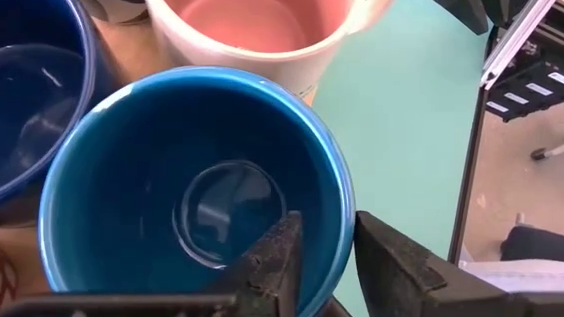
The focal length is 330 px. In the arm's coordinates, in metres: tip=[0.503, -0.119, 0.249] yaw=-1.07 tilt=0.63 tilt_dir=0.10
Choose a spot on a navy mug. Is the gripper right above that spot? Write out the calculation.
Navy mug: at (46, 69)
Where the gripper would land: (248, 235)
Offset right in the picture ≈ -0.129 m
Offset up in the picture ≈ 0.085 m
Picture right, in the arm's axes = (cos(yaw), sin(yaw)) = (cos(-1.07), sin(-1.07)) = (0.480, -0.877)
Picture up, in the arm's axes = (-sin(yaw), cos(yaw)) = (0.877, 0.480)
Move = offset right × picture right + offset up × picture up = -0.129 × (0.480, -0.877) + 0.085 × (0.877, 0.480) = (0.013, 0.154) m
Target = tip + move = (0.503, -0.119) + (0.013, 0.154) = (0.516, 0.035) m
Length of the move = √(0.013² + 0.154²) = 0.155 m
Lined up (within 0.02 m)? 0.155 ≥ 0.02, so no
